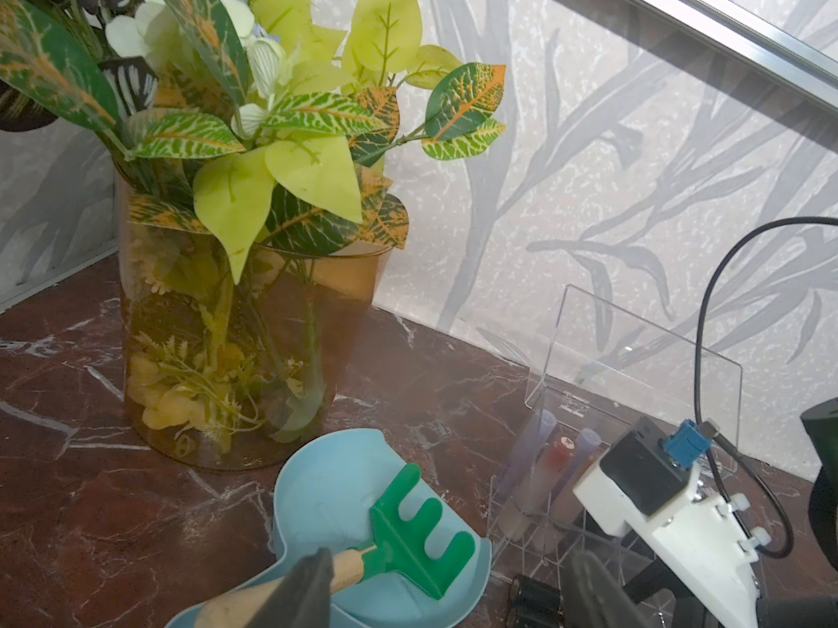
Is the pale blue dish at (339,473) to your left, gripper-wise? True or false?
true
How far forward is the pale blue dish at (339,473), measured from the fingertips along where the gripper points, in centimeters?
18.6 centimeters
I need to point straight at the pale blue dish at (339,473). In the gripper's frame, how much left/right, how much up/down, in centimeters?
left 7.8 centimeters, then down 15.4 centimeters
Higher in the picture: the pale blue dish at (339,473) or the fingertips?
the pale blue dish at (339,473)
